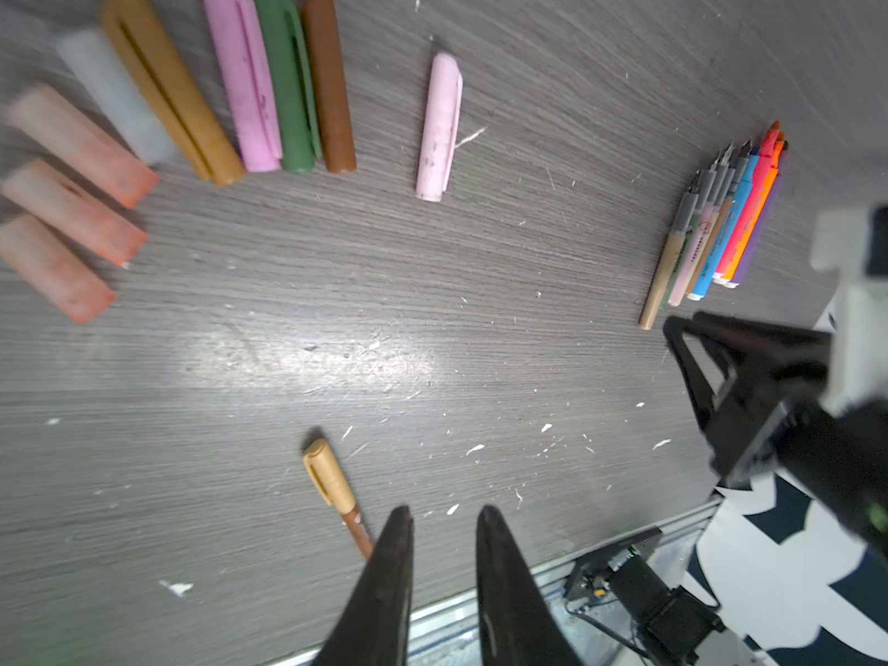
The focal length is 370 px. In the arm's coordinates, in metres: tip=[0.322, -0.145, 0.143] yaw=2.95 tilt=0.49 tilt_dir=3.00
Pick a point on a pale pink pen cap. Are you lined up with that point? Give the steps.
Pale pink pen cap: pixel (445, 79)
Where the gripper would land: (325, 324)
Gap right in the picture ≈ 0.064 m
Gap up in the picture ≈ 0.106 m
Picture right, in the arm's axes = (cos(yaw), sin(yaw)) = (cos(2.95), sin(2.95)) = (-0.982, 0.190)
Picture up, in the arm's axes = (-sin(yaw), cos(yaw)) = (-0.190, -0.982)
Move = gap right * picture right + gap up * picture up = 0.064 * (-0.982, 0.190) + 0.106 * (-0.190, -0.982) = (-0.083, -0.092) m
Target = tip + move = (0.322, -0.145) + (-0.083, -0.092) = (0.239, -0.237) m
Distance to move = sqrt((-0.083)^2 + (-0.092)^2) = 0.124 m
Lined up (within 0.02 m)? 0.124 >= 0.02, so no
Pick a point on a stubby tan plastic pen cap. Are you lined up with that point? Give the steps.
Stubby tan plastic pen cap: pixel (319, 461)
Where the gripper would land: (325, 324)
Gap right in the picture ≈ -0.016 m
Gap up in the picture ≈ -0.076 m
Picture right, in the arm's axes = (cos(yaw), sin(yaw)) = (cos(2.95), sin(2.95)) = (-0.982, 0.190)
Picture up, in the arm's axes = (-sin(yaw), cos(yaw)) = (-0.190, -0.982)
Move = gap right * picture right + gap up * picture up = -0.016 * (-0.982, 0.190) + (-0.076) * (-0.190, -0.982) = (0.030, 0.072) m
Target = tip + move = (0.322, -0.145) + (0.030, 0.072) = (0.352, -0.073) m
Distance to move = sqrt(0.030^2 + 0.072^2) = 0.078 m
Lined up (within 0.02 m)? 0.078 >= 0.02, so no
